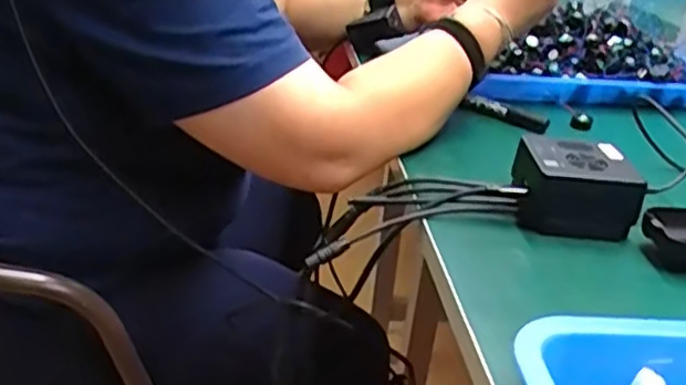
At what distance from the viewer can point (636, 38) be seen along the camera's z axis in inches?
33.04

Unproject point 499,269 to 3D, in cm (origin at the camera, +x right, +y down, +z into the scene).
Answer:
(10.5, 5.2, 48.3)

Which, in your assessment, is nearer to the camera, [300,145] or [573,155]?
[573,155]

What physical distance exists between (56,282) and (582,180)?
47.6 centimetres

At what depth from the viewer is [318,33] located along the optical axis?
1003 millimetres

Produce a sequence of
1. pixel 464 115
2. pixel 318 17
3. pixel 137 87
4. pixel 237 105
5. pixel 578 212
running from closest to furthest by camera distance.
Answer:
pixel 578 212, pixel 237 105, pixel 137 87, pixel 464 115, pixel 318 17

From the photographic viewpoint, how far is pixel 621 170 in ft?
1.664

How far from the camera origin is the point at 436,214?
523 millimetres

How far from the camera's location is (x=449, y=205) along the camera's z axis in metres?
0.521

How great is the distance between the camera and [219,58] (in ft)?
1.864

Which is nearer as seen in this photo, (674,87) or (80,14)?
(80,14)

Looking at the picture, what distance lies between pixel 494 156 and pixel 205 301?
376 mm

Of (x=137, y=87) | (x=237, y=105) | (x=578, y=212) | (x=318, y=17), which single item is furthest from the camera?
(x=318, y=17)

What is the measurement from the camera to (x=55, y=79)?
0.637 meters

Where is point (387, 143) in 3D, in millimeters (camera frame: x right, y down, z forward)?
(38, -42, 606)

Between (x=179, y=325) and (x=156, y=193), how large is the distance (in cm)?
16.3

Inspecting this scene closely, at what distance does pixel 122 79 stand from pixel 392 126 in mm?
244

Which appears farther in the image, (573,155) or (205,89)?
(205,89)

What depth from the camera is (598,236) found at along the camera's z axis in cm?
52.0

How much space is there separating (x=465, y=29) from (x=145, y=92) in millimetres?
299

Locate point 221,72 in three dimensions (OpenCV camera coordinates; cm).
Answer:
(-9.7, -9.6, 57.4)

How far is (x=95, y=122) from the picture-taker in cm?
69.6

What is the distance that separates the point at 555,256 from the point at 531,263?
0.021 meters
